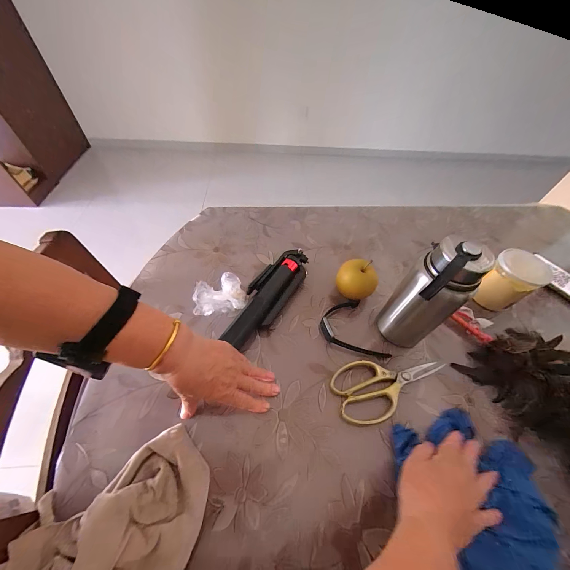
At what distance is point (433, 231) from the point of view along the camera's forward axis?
653 mm

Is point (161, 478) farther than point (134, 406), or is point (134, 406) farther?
point (134, 406)

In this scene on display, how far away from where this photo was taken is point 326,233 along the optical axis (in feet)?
2.057

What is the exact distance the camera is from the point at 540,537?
0.300m

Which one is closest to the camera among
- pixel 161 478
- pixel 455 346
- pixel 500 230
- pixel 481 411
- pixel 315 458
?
pixel 161 478

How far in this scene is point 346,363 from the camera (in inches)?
16.83

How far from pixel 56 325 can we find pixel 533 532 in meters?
0.583

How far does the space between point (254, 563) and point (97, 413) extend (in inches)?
11.59

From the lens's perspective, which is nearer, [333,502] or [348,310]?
[333,502]

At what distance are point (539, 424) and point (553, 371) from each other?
0.287 ft

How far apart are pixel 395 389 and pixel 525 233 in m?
0.633

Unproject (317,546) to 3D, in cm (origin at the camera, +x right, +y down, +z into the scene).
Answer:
(4.0, 31.9, 30.3)

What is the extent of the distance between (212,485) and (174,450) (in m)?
0.069

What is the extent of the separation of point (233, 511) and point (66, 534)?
0.613 feet

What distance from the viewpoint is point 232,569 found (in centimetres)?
29.1

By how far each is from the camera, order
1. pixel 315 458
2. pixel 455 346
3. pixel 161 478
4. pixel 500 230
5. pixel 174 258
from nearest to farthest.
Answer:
pixel 161 478, pixel 315 458, pixel 455 346, pixel 174 258, pixel 500 230

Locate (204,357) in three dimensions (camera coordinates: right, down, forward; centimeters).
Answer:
(-10.4, 9.4, 32.0)

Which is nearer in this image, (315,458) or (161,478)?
(161,478)

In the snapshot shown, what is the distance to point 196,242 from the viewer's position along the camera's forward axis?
23.20 inches

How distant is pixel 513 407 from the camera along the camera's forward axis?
15.96 inches

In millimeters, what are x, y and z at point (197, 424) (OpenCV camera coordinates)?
(-129, 207, 369)

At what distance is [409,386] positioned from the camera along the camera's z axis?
41.8 centimetres

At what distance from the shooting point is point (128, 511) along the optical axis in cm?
28.0
